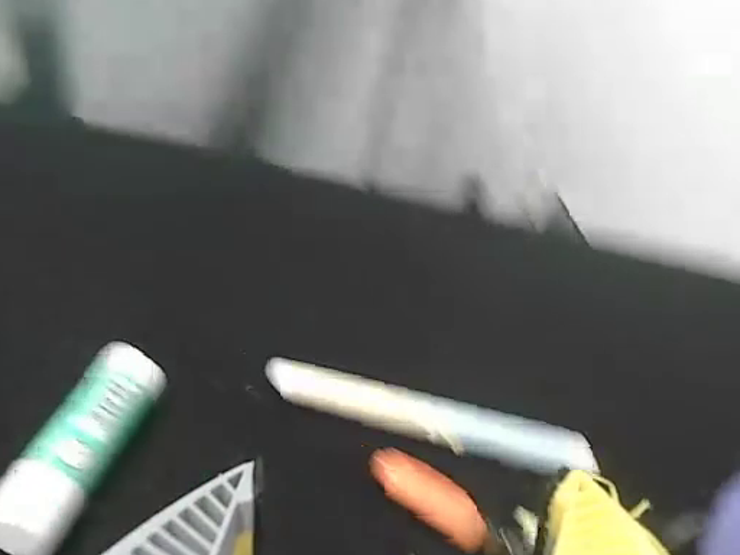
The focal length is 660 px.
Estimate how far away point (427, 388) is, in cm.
30.5
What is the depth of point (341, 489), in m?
0.255
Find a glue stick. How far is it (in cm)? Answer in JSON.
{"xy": [70, 447], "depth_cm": 22.6}
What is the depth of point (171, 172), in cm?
39.1
